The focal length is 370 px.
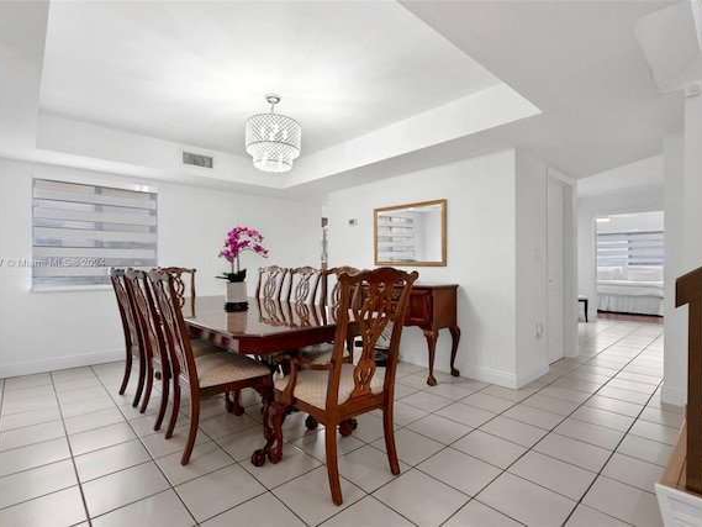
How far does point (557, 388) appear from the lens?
333 centimetres

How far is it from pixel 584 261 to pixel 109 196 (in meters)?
8.07

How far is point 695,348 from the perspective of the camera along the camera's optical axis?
1.17 m

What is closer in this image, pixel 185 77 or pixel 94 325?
pixel 185 77

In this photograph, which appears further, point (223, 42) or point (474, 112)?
point (474, 112)

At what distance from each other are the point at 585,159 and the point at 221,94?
3.49 m

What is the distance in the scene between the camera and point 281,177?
5031 millimetres

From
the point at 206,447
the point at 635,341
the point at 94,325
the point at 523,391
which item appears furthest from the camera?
the point at 635,341

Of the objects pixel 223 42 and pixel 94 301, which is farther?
pixel 94 301

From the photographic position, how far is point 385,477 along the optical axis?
1901 mm

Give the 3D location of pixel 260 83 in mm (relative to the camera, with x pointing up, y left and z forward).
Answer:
(1341, 673, 2710)

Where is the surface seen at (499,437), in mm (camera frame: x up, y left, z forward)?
(-1109, -941, 2359)

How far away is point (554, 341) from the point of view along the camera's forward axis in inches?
167

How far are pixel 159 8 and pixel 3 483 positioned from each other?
2562 millimetres

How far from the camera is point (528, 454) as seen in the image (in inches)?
84.4

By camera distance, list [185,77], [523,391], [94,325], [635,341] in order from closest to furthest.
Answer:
[185,77], [523,391], [94,325], [635,341]

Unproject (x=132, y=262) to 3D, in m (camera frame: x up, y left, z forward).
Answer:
(0.01, 2.62, 4.32)

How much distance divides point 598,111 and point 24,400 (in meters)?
4.91

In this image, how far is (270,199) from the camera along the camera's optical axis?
221 inches

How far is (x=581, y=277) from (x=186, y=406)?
7.42 m

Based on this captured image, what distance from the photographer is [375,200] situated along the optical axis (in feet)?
15.1

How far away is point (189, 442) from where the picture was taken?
196 centimetres

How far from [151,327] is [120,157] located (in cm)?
226
